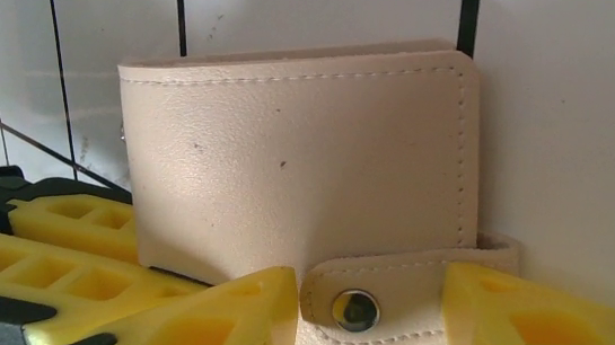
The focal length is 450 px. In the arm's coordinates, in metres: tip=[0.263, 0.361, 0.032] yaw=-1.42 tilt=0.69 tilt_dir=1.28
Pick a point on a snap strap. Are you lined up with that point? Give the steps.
Snap strap: pixel (412, 279)
Where the gripper would land if lowered vertically: (370, 287)
Gap right in the image ≈ 0.009 m
Gap up in the image ≈ 0.003 m
Image right, in the arm's axes = (cos(yaw), sin(yaw)) = (cos(-1.42), sin(-1.42)) = (0.150, -0.989)
Image up, in the arm's axes = (-sin(yaw), cos(yaw)) = (0.989, 0.150)
Move = gap right * image right + gap up * image up = 0.009 * (0.150, -0.989) + 0.003 * (0.989, 0.150) = (0.004, -0.008) m
Target = tip + move = (0.263, 0.361) + (0.004, -0.008) = (0.267, 0.353) m
Distance to move = sqrt(0.004^2 + (-0.008)^2) = 0.009 m
Lined up (within 0.02 m)? 0.009 < 0.02, so yes
